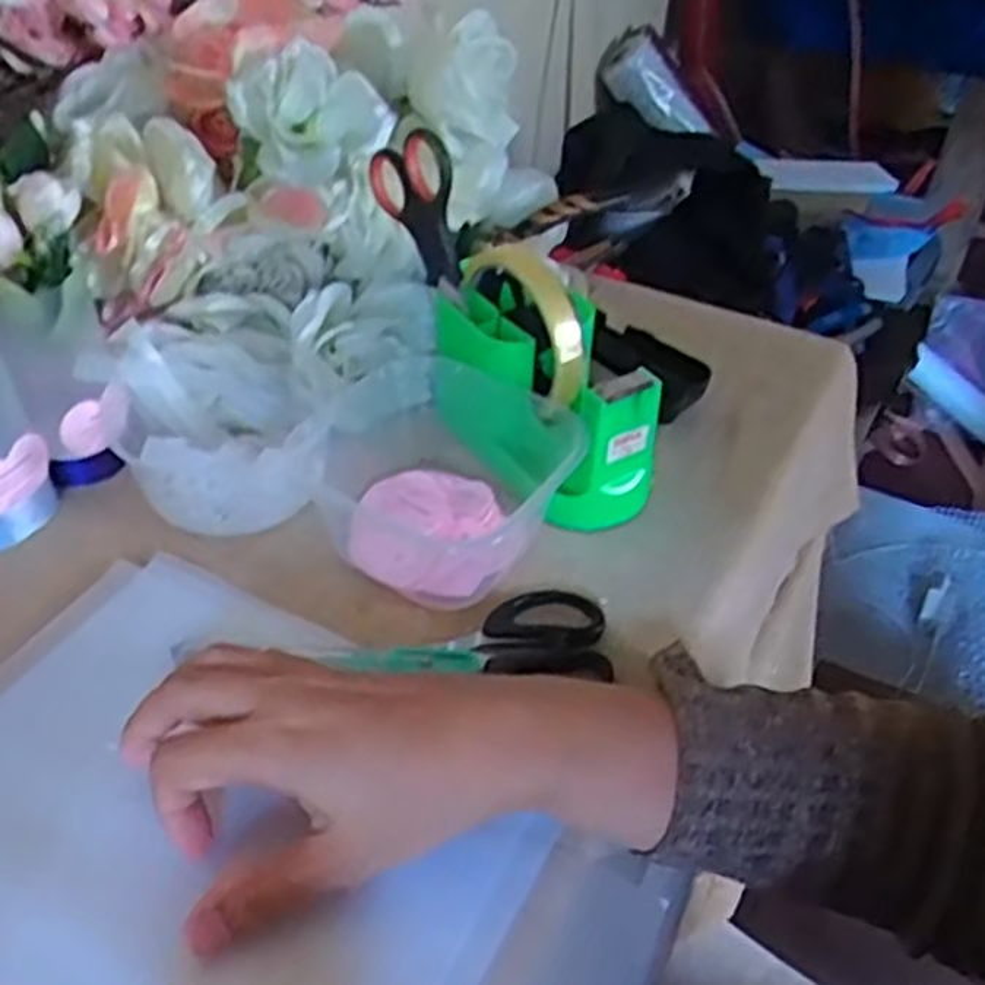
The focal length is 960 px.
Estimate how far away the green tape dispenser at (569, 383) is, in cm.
49.3
